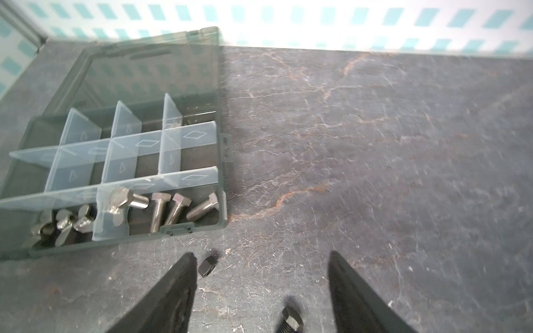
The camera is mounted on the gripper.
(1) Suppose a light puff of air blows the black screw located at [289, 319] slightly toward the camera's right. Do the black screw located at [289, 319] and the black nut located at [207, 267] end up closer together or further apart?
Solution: further apart
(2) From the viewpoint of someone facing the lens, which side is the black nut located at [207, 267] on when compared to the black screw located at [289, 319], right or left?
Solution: right
